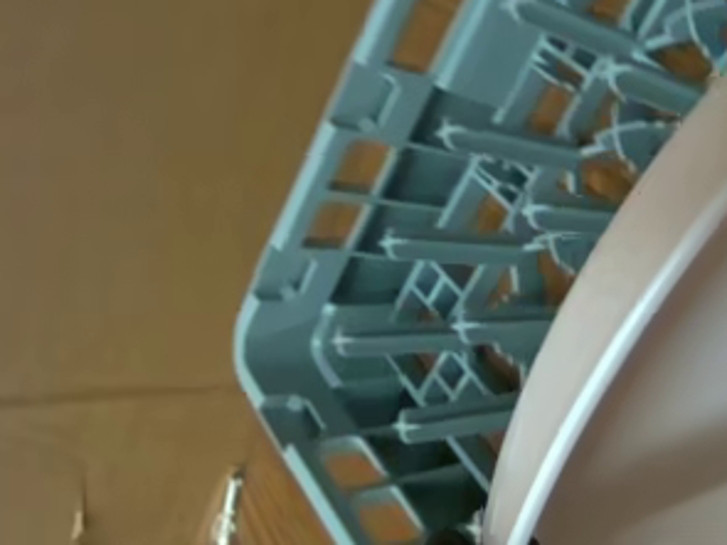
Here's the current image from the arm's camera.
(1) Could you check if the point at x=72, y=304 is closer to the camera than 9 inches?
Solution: no
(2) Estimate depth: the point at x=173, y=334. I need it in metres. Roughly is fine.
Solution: approximately 0.49 metres
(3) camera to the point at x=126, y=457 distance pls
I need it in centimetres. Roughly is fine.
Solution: approximately 52 centimetres
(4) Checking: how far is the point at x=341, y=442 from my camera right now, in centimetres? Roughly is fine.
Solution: approximately 38 centimetres
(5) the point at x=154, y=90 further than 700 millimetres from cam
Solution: no
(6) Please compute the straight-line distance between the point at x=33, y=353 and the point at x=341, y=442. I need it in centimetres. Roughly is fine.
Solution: approximately 18 centimetres
